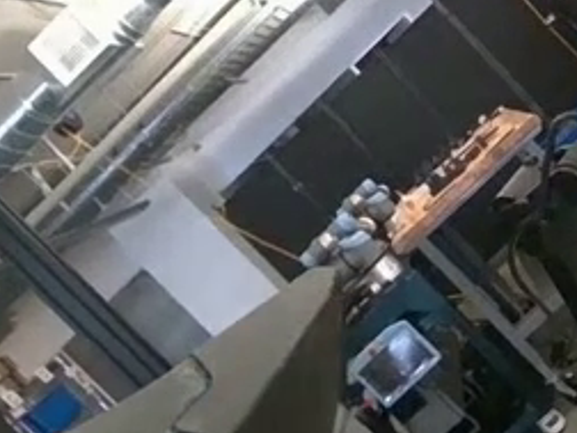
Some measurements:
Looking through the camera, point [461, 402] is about 3015 mm away.
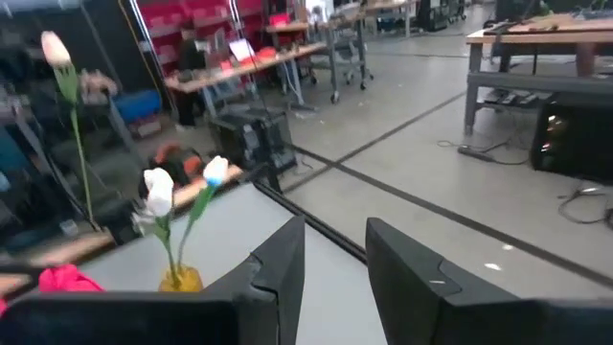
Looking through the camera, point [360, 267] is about 616 mm away.
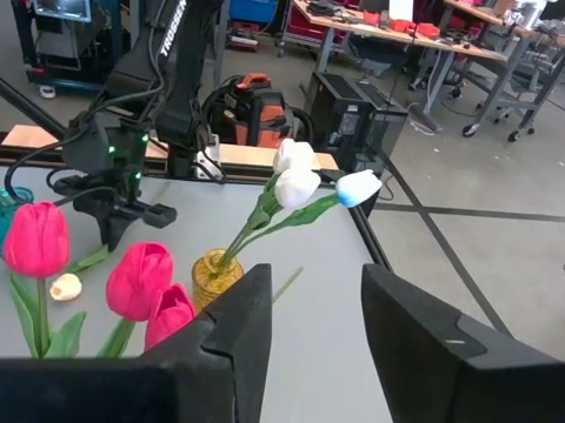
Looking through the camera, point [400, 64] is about 3487 mm away.
